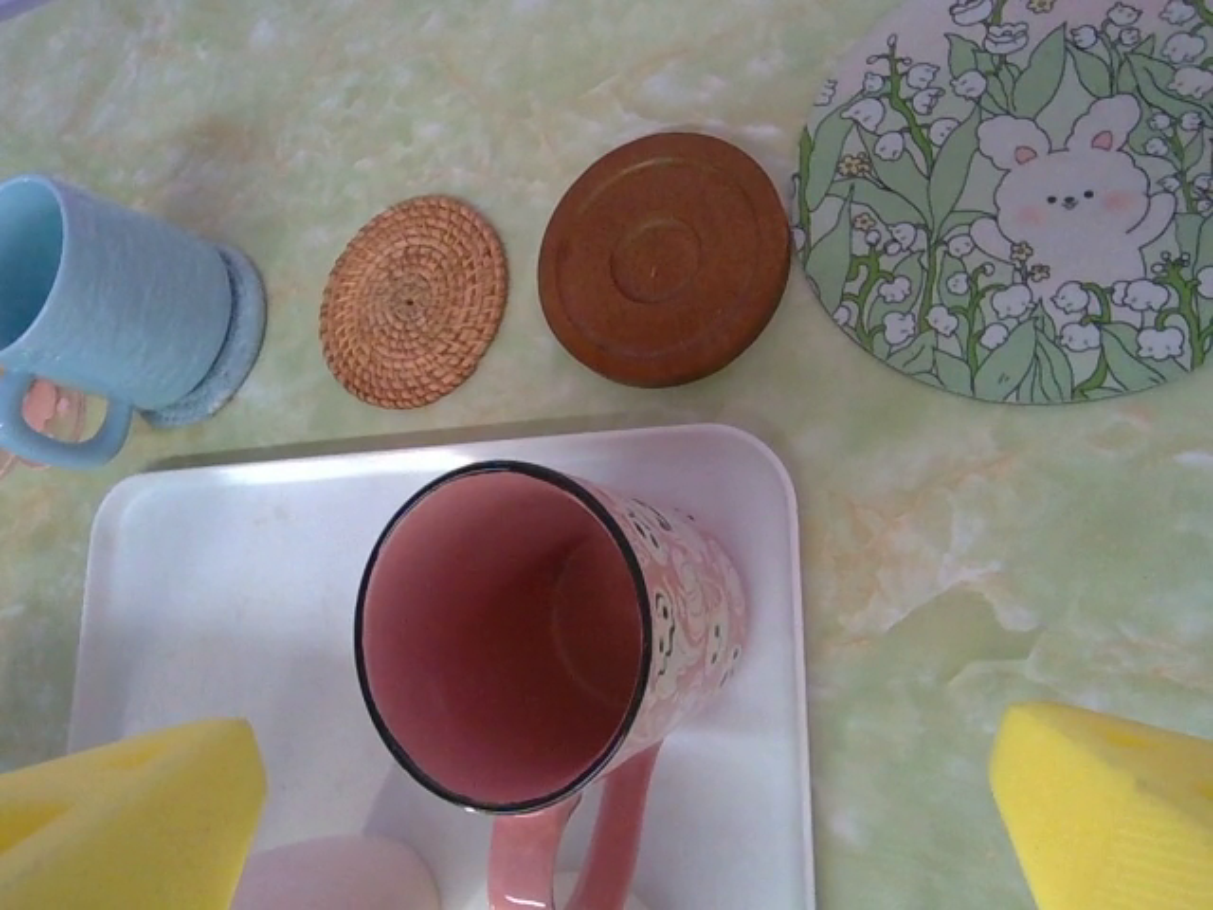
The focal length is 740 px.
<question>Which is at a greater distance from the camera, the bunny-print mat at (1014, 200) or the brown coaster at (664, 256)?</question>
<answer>brown coaster</answer>
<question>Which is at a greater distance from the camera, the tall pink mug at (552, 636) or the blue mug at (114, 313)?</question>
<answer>blue mug</answer>
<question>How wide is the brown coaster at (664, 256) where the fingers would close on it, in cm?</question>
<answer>10.9</answer>
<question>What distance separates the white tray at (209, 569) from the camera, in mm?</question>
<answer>383</answer>
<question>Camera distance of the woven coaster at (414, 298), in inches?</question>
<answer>14.1</answer>
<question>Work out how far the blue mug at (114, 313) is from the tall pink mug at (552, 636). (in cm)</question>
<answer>25.6</answer>
